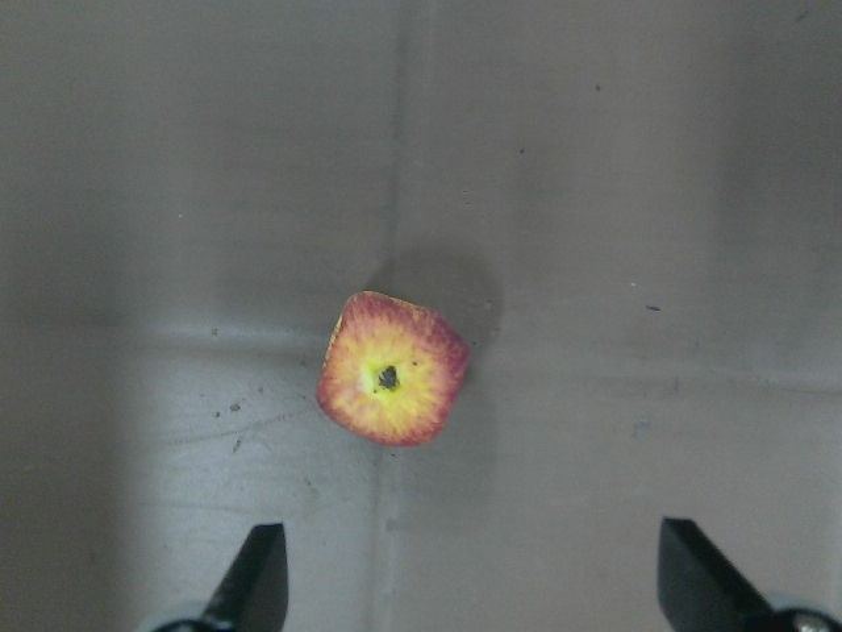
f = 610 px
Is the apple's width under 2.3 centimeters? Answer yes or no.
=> No
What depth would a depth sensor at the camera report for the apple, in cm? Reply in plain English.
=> That's 24.7 centimeters.
